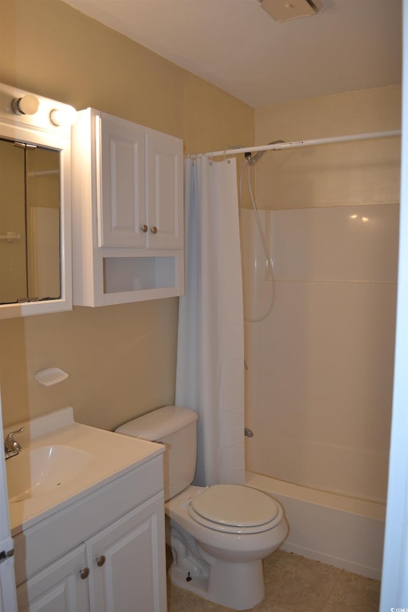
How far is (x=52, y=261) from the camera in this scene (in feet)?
5.67

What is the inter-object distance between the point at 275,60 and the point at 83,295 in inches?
60.8

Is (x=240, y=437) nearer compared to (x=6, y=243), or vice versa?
(x=6, y=243)

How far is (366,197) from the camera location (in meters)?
2.90

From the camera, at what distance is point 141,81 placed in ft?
7.42

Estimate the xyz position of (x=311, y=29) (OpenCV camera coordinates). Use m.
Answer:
(0.46, -1.18, 2.07)

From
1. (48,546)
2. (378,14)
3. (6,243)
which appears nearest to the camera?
(48,546)

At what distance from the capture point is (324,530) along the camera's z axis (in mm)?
2537

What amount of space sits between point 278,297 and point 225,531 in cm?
156

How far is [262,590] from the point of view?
223 centimetres

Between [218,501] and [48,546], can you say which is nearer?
[48,546]

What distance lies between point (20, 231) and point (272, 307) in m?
1.91

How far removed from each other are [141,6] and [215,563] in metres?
2.36

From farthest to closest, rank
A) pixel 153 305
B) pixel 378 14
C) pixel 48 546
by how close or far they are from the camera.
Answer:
pixel 153 305 > pixel 378 14 > pixel 48 546

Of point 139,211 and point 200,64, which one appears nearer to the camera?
point 139,211

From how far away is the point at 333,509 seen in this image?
8.20 feet

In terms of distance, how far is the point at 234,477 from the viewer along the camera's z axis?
2.54 metres

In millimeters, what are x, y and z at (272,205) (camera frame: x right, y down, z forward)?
(451, -661, 3215)

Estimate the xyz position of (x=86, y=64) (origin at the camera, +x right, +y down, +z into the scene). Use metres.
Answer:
(-0.47, -0.97, 1.96)

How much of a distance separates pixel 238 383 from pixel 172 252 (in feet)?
2.55

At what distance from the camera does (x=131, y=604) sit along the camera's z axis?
5.51 feet

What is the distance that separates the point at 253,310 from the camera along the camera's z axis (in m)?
3.24

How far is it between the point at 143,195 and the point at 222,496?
1.39 metres
